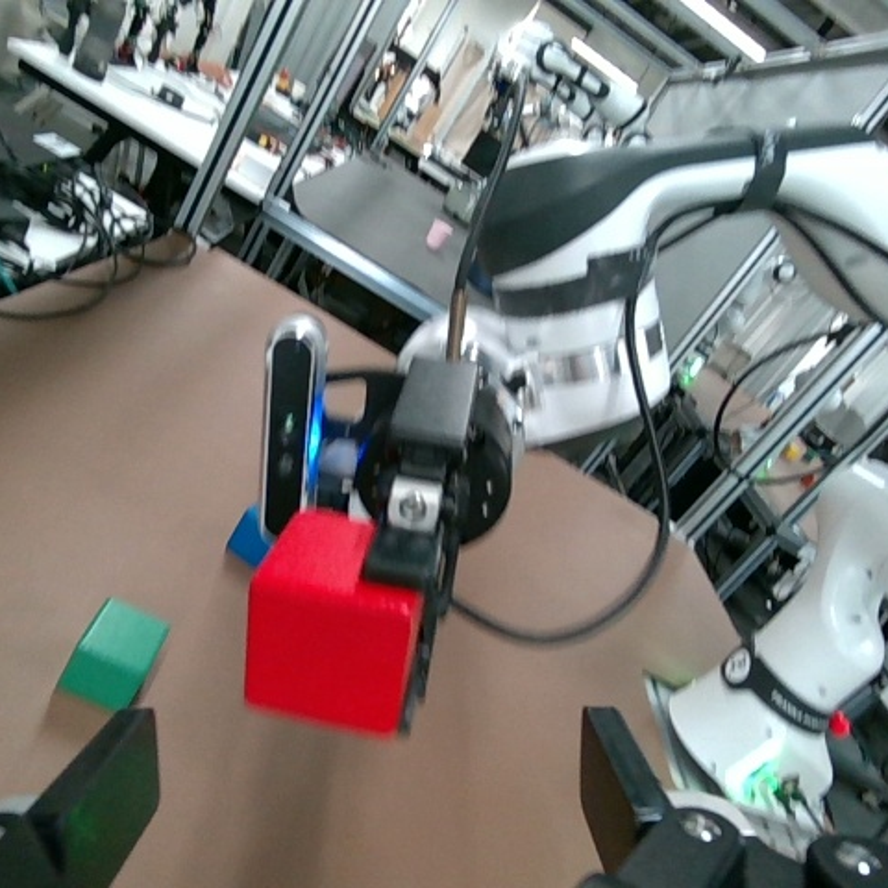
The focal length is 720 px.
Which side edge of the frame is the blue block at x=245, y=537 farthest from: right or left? right
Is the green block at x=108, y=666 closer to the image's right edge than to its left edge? no
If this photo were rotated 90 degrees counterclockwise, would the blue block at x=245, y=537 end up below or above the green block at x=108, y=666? above
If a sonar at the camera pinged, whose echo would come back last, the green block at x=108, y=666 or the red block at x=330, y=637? the green block
